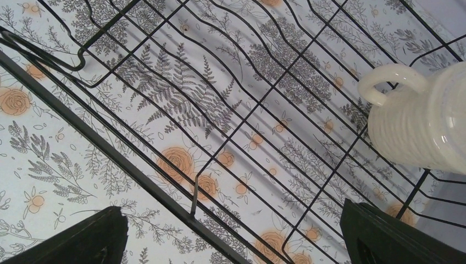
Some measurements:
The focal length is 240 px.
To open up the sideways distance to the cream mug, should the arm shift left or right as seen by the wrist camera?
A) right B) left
B) left
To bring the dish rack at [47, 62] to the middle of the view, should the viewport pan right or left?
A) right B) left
B) left
